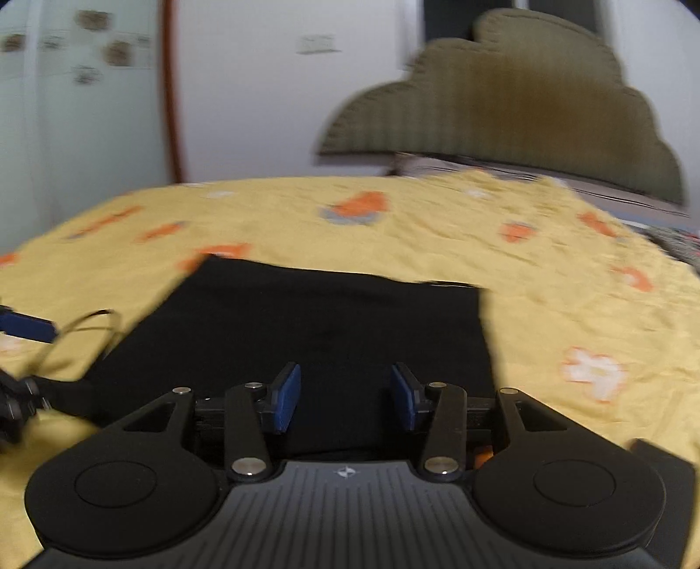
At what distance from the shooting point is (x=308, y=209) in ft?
1.746

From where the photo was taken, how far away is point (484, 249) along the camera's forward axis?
1.248 feet

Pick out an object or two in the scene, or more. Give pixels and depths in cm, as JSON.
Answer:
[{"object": "yellow bedspread", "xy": [438, 228], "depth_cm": 44.5}, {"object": "black pants", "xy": [306, 333], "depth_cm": 20.2}]

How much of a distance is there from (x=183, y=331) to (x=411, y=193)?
0.521m

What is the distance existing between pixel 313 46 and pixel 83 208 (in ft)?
3.814

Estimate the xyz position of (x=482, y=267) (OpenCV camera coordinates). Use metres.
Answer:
(0.150, -0.028, 0.339)

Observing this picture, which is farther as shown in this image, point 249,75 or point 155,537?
point 249,75

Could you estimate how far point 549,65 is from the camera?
3.163 feet

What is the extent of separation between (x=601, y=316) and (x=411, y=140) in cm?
121.8

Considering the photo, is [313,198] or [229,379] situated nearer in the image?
[229,379]

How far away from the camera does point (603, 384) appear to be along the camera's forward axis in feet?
0.597

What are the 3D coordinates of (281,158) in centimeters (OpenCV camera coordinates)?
(-30.3, -62.7, 141.5)

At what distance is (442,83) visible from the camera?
1114mm

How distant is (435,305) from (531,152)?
1.376 m

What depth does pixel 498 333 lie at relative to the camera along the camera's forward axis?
24.2cm

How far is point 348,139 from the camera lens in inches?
51.26

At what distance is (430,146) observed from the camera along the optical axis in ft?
4.149

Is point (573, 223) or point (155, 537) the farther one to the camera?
point (573, 223)
